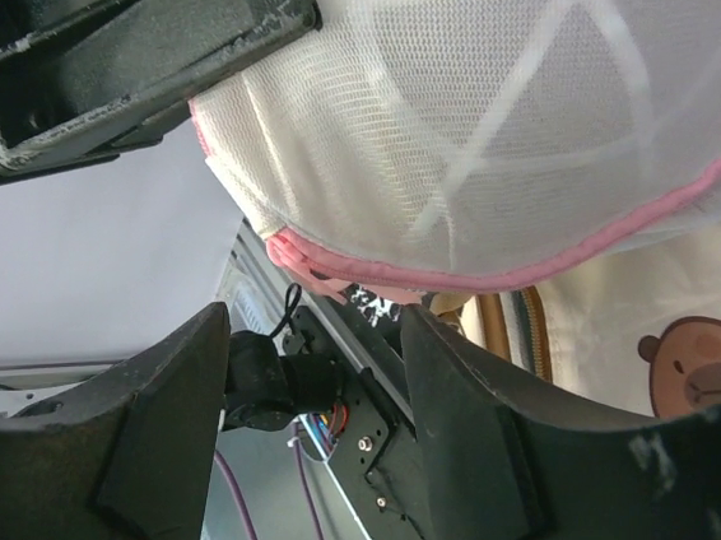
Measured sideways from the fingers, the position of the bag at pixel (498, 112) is 4 cm right.
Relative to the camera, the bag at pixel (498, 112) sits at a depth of 10 cm.
